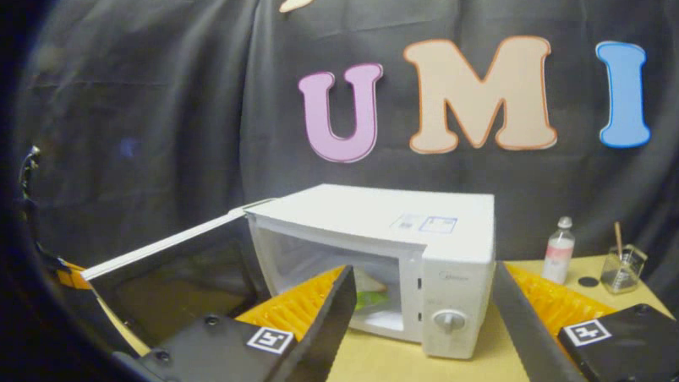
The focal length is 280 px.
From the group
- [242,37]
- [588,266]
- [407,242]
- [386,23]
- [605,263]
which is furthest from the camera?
[242,37]

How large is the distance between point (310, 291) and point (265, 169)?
87.2 cm

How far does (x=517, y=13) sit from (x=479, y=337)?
0.816m

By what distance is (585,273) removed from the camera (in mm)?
429

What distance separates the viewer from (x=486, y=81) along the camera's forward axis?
50.2 cm

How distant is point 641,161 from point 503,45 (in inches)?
19.60

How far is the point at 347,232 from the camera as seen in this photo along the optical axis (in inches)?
14.54

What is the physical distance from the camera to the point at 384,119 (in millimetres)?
672

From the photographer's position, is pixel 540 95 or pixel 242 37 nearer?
pixel 540 95

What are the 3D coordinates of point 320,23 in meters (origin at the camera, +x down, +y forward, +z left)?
(-0.585, 0.708, 0.101)

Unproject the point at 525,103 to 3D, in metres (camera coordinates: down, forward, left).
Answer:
(-0.219, 0.469, -0.408)

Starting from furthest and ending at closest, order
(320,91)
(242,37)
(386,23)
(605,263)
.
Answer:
(242,37) > (320,91) > (386,23) > (605,263)

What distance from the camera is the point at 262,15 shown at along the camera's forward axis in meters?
0.831

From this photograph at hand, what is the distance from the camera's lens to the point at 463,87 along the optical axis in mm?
536

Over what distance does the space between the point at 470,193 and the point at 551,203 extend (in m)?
0.211

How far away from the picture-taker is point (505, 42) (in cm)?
44.8

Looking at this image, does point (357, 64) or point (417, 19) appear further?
point (357, 64)

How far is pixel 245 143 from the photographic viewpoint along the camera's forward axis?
98.6 centimetres

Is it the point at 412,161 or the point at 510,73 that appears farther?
the point at 412,161

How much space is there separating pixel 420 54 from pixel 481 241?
535 mm

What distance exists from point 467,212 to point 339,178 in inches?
17.57

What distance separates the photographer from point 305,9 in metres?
0.726

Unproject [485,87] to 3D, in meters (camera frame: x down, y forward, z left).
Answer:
(-0.269, 0.508, -0.325)
